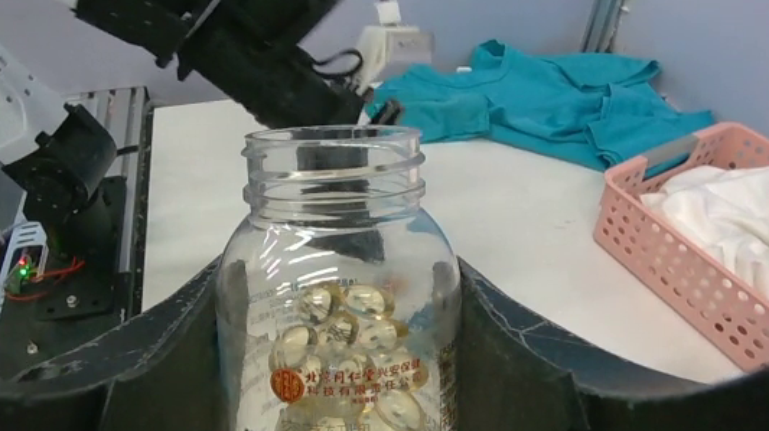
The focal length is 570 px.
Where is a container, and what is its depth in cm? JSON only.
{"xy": [339, 284], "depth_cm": 10.0}
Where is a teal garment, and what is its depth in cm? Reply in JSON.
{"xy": [586, 108], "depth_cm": 73.9}
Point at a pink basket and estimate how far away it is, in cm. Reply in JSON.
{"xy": [740, 322], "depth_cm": 47.0}
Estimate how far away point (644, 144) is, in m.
0.68
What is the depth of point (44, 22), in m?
0.74
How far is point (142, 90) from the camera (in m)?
0.82
